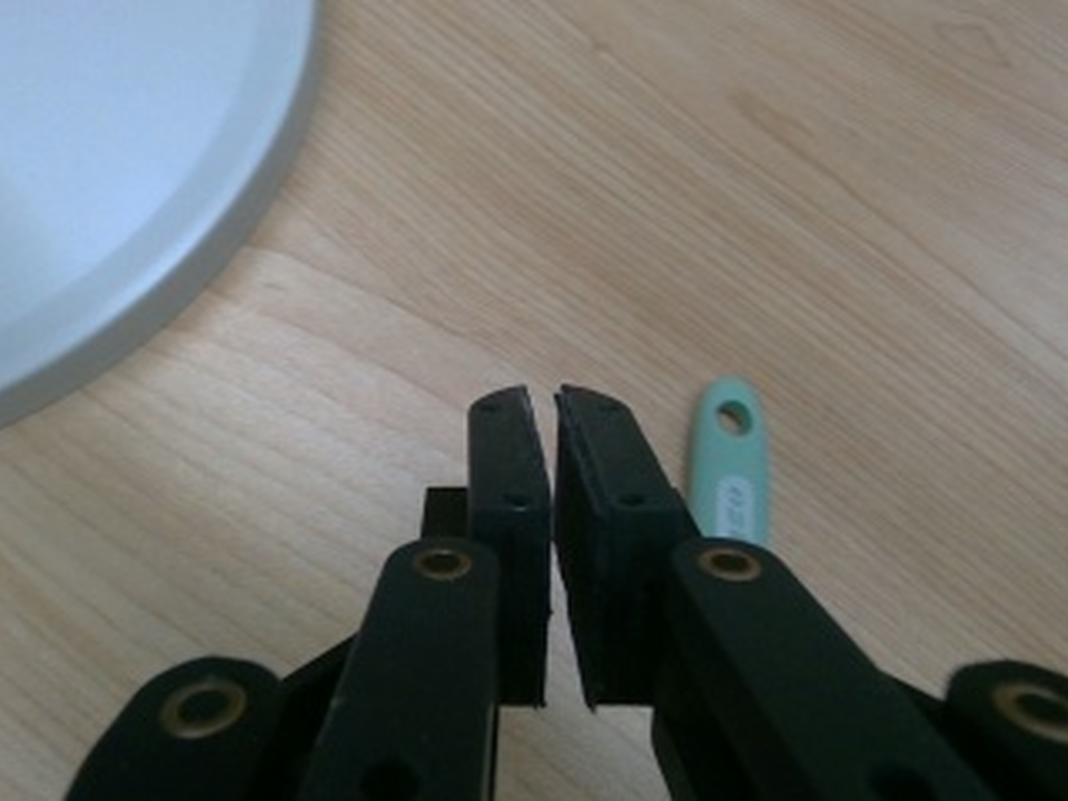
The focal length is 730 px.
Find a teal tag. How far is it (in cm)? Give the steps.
Location: (732, 465)
Opposite edges: (689, 462), (769, 462)
Size in pixels = 769 − 689 = 80 px
Real size ≈ 1.6 cm
Depth = focal length × real size / size in pixels = 730 × 1.6 / 80 = 14.6 cm
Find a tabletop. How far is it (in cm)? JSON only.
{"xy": [942, 201], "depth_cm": 17.0}
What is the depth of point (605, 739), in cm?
12.9
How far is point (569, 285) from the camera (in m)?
0.156
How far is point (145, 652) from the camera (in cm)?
12.7
